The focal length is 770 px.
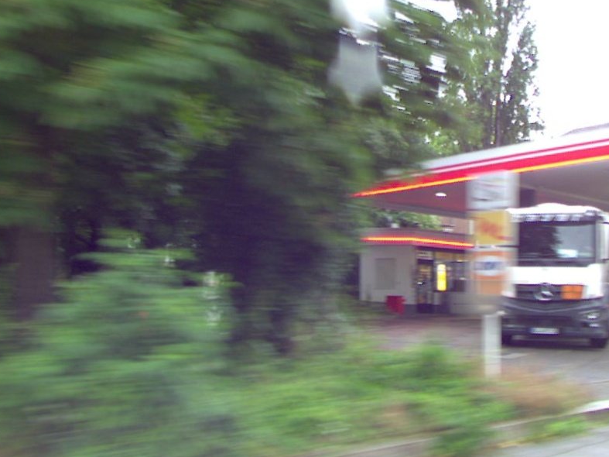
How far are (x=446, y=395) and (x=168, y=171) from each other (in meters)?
5.07

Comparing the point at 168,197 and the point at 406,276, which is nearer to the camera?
the point at 168,197

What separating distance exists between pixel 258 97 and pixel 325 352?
107 inches

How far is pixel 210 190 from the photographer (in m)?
10.4

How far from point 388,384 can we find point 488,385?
3.34 feet

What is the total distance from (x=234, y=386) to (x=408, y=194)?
23330 millimetres

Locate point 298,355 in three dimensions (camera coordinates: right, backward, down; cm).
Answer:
(-6, -886, 142)

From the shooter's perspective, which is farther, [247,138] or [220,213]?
[220,213]

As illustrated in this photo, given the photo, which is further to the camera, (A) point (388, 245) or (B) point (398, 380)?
(A) point (388, 245)

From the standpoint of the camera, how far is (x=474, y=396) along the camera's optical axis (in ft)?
23.0

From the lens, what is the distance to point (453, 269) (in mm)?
39457

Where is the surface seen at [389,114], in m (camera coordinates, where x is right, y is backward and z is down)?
(1.12, -10.09, -1.43)

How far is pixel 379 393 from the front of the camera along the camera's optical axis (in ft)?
22.2

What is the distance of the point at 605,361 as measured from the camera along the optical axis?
13200mm

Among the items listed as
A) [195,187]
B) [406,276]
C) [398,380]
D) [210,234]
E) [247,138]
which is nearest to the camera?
[398,380]

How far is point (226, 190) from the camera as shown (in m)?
9.58

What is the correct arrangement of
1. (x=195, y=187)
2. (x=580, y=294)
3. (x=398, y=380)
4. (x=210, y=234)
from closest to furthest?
(x=398, y=380) → (x=210, y=234) → (x=195, y=187) → (x=580, y=294)

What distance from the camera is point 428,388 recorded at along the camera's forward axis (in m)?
6.58

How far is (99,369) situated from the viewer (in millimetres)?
4495

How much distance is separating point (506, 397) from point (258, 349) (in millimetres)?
3325

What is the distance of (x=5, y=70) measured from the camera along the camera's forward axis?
5.49 meters

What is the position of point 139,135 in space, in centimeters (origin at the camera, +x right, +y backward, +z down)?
(-311, -1486, -169)

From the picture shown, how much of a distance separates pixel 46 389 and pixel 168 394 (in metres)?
2.49
